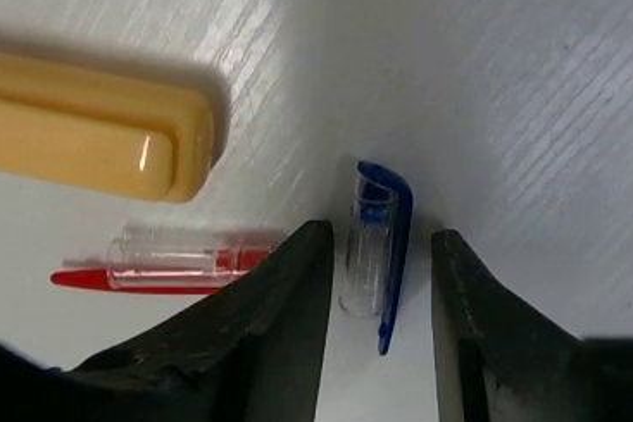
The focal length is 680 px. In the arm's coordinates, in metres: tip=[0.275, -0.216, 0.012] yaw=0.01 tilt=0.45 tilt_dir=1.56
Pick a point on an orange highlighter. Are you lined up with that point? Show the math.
Orange highlighter: pixel (16, 114)
Where the gripper would land: (378, 236)
Error right in the picture ≈ -0.065 m
Error up in the picture ≈ 0.035 m
Picture right, in the arm's axes = (cos(yaw), sin(yaw)) = (cos(0.01), sin(0.01)) = (1.000, 0.010)
Picture up, in the arm's axes = (-sin(yaw), cos(yaw)) = (-0.010, 1.000)
Move = error right * picture right + error up * picture up = -0.065 * (1.000, 0.010) + 0.035 * (-0.010, 1.000) = (-0.065, 0.034) m
New position = tip + move = (0.275, -0.216) + (-0.065, 0.034) = (0.210, -0.182) m
Distance to move = sqrt((-0.065)^2 + 0.034^2) = 0.073 m
Lined up (within 0.02 m)? 0.073 >= 0.02, so no
